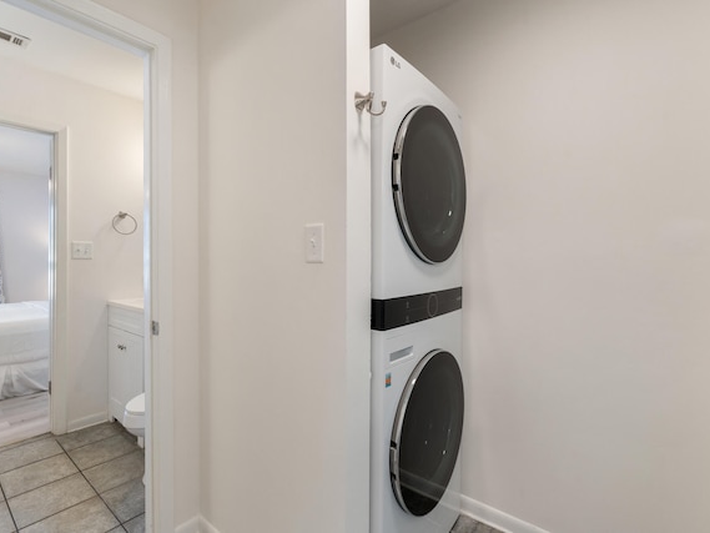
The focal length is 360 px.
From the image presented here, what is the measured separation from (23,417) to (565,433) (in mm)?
3478

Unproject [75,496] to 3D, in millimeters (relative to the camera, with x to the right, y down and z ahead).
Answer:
(-1395, 1145, 1737)

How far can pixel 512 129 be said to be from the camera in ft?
5.07

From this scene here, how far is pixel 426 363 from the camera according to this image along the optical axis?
1.23 meters

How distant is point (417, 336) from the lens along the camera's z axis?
1245 millimetres

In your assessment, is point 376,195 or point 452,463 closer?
point 376,195

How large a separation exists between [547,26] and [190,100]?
149cm

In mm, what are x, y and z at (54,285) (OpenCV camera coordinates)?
(-2021, 127, 2335)

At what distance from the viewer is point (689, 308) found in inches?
48.7

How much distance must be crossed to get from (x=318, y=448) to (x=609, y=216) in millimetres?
1310

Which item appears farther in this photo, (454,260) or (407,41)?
(407,41)

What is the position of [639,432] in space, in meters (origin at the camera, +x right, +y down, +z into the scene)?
(1.01, 0.59, 1.32)

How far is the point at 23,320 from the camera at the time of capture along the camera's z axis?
292 cm

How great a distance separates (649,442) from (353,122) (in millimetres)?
1491

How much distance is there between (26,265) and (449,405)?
6271 mm

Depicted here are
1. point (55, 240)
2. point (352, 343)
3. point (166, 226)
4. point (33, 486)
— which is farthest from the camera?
point (55, 240)

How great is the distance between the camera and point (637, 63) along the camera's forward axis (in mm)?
1300

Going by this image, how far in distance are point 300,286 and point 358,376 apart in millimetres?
328

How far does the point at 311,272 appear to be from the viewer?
3.59 feet

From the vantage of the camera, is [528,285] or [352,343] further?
[528,285]

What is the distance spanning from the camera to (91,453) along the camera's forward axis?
210 centimetres

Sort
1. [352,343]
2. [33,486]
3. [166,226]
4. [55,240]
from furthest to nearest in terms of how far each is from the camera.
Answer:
[55,240]
[33,486]
[166,226]
[352,343]

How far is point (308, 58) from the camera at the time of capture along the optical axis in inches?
43.1
